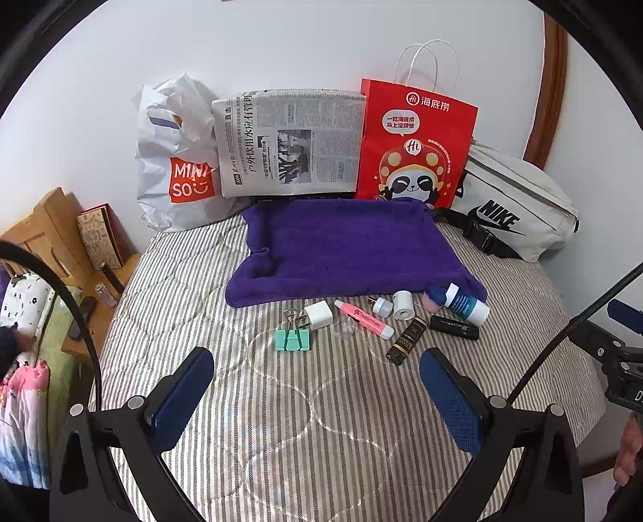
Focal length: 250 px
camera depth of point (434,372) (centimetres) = 9.2
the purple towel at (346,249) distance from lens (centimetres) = 41.4
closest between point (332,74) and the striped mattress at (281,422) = striped mattress at (281,422)
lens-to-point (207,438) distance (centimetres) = 21.0
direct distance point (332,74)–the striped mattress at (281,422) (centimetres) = 58.1
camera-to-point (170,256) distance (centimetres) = 40.2
